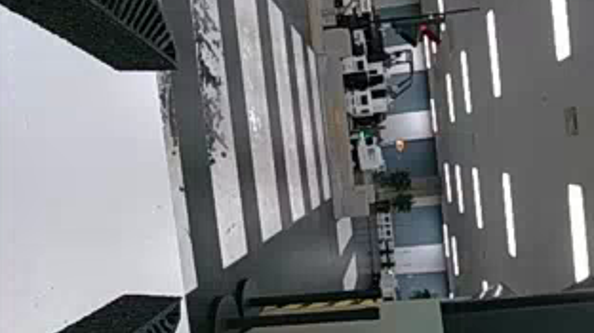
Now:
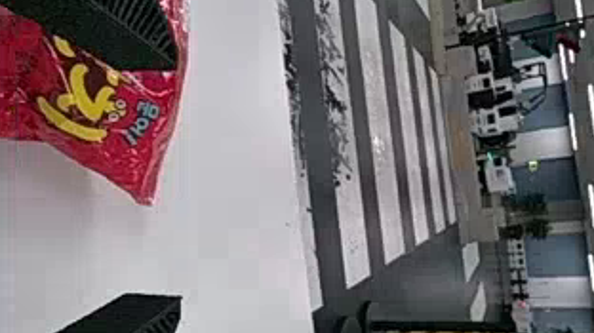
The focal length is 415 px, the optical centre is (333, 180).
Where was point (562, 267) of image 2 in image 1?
[422, 236]
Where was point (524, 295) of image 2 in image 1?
[391, 264]
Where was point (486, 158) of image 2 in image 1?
[359, 138]
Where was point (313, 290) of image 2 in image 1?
[187, 272]
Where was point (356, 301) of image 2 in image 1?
[233, 280]
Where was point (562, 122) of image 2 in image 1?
[425, 106]
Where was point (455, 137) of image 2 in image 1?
[331, 116]
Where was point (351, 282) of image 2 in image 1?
[227, 261]
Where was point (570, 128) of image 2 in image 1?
[431, 112]
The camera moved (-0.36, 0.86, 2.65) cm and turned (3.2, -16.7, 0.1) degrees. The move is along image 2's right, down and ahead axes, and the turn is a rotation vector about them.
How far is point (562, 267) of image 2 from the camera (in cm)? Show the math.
In image 1: (422, 236)
Lens distortion: small
Without the rotation = (422, 236) rotated by (-3.2, 16.7, -0.1) degrees = (563, 268)
Disparity in x = 563 - 562 = 1 px, too small to triangulate
Depth by eye ~ 1168.2 cm
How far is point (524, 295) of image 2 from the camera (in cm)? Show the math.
In image 1: (391, 264)
Lens distortion: small
Without the rotation = (391, 264) rotated by (-3.2, 16.7, -0.1) degrees = (526, 297)
Disparity in x = 526 - 524 = 2 px, too small to triangulate
Depth by eye ~ 1203.5 cm
